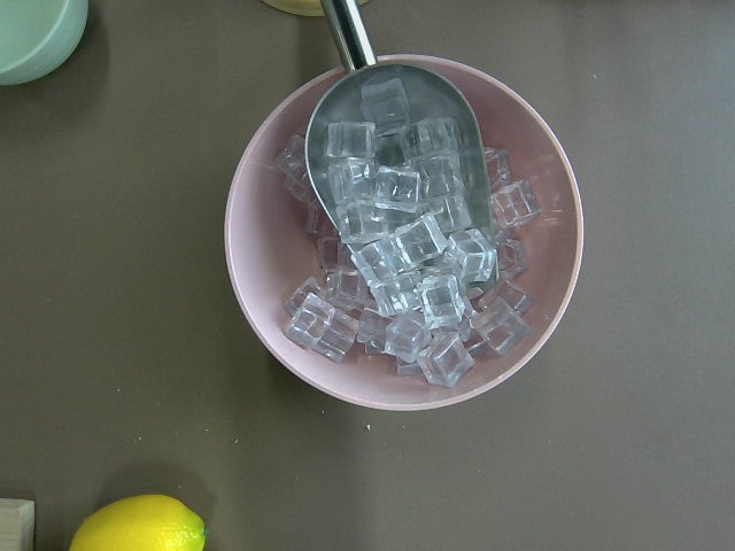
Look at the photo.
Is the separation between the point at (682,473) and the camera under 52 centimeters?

Yep

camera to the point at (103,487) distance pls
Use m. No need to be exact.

About 0.40 meters

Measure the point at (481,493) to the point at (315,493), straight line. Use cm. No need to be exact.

About 12 centimeters

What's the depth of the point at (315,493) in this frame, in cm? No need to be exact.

About 39 centimeters

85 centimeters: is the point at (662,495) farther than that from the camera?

Nope

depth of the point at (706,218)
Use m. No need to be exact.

About 0.38 meters

